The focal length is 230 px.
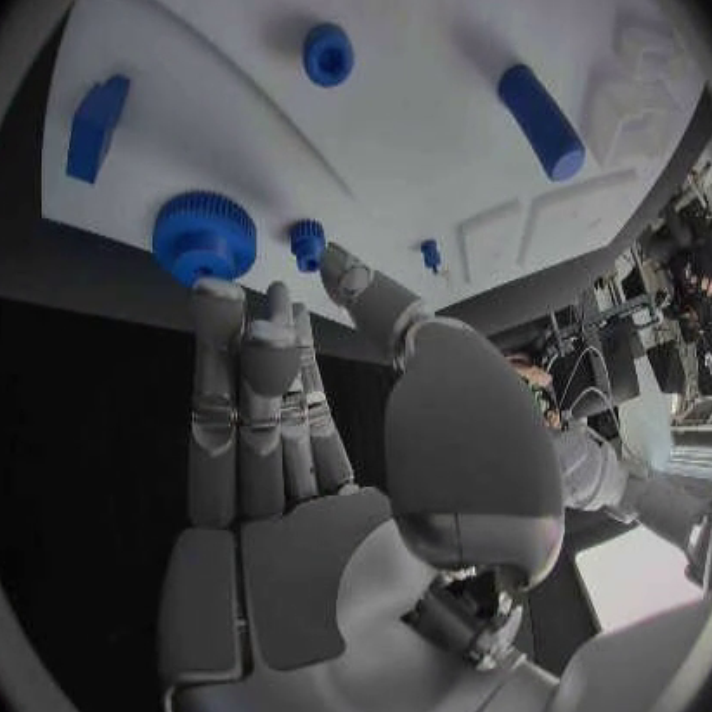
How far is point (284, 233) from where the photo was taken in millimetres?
136

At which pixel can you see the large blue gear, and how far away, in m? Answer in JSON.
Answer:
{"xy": [203, 236], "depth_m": 0.098}

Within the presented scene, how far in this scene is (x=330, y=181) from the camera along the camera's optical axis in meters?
0.11

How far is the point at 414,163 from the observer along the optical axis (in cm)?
10.6

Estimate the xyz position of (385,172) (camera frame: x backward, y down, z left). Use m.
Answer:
(-0.109, -0.078, -0.015)

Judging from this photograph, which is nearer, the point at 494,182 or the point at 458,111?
the point at 458,111

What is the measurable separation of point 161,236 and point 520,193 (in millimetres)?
224

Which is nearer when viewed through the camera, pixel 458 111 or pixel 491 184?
pixel 458 111

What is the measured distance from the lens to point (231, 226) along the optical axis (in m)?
0.10

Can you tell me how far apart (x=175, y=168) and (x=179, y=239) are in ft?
0.10

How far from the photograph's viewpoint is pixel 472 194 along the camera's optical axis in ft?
0.42

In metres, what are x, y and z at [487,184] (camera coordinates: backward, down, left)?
(-0.121, -0.088, -0.084)

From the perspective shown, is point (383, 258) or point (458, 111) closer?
point (458, 111)

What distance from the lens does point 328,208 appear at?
127 mm

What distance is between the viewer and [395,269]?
0.20 m

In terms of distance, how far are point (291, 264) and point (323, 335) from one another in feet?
0.61

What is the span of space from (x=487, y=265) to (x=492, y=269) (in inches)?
0.69

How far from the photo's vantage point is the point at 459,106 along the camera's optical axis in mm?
75

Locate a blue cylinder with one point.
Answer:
[544,120]
